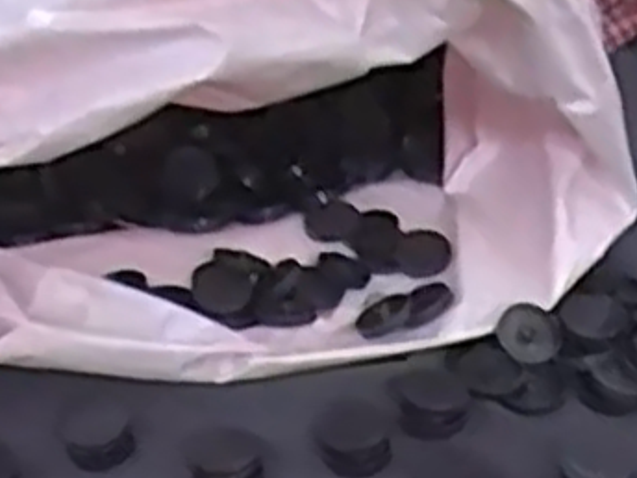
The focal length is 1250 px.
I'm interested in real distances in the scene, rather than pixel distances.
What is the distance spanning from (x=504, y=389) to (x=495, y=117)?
211 millimetres

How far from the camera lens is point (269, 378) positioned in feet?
2.103

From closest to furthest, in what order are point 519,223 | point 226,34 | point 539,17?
point 226,34 < point 539,17 < point 519,223

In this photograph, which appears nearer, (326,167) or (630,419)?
(630,419)

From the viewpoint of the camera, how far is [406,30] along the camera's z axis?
2.032ft

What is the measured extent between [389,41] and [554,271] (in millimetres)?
160

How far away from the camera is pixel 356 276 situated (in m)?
0.732

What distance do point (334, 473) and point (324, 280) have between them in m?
0.155

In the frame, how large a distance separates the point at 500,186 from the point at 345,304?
0.438 ft

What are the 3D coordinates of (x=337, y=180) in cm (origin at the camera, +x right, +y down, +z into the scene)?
(1.2, -3.6, 77.9)

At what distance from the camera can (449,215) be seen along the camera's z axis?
75.0 centimetres

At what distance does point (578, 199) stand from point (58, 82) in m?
0.292

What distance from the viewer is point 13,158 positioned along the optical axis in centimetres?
58.0

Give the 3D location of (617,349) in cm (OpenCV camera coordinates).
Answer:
(15.2, 5.6, 63.5)

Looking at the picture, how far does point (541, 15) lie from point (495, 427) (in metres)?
0.205

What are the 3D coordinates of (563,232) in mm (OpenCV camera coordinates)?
(133, -3, 683)

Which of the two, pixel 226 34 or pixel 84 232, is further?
pixel 84 232

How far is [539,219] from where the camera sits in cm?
71.4

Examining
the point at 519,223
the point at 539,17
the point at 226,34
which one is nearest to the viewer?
the point at 226,34

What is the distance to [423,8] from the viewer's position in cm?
61.1

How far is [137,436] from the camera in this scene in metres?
0.596

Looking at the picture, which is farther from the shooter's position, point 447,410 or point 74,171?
point 74,171

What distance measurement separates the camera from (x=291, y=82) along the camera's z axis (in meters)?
0.609
